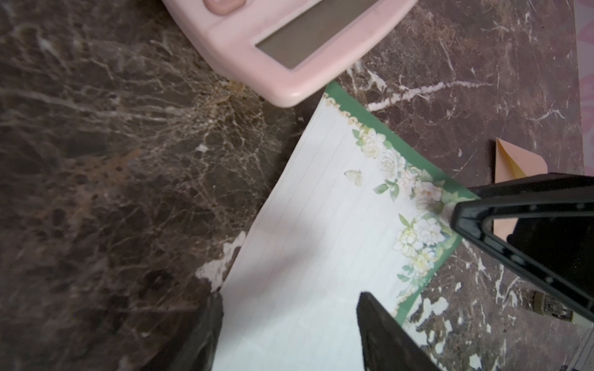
<question>What's the z-distance of the surface at (243, 137) from the camera (centimetres)? Digits only.</question>
<answer>10.6</answer>
<question>Is the surface at (531, 107) in front of the surface at (88, 284), as seen from the camera?</question>
<answer>No</answer>
<question>How much distance separates the camera from the surface at (150, 84) (centimetres)? Digits only.</question>
<answer>8.9</answer>
<question>Tell me the distance between the camera and the surface at (219, 333). (in centimetres) Digits only.</question>
<answer>9.0</answer>
<question>Measure the surface at (243, 137) to the surface at (531, 107), straight line. (in centimetres) Digits only.</question>
<answer>42.6</answer>
<question>Distance of the surface at (126, 155) from the lens (centimetres)? Digits only.</question>
<answer>8.4</answer>
